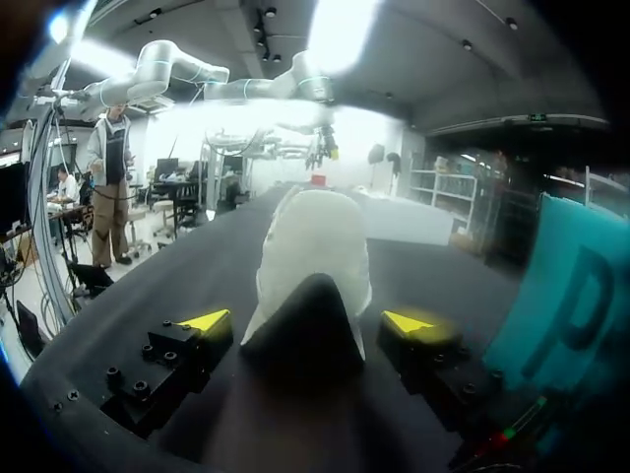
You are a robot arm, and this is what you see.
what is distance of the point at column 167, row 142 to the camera 384.0 cm
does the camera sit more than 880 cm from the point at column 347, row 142 Nope
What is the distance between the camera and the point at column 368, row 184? 472.0 cm
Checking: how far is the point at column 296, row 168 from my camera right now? 432.1 cm
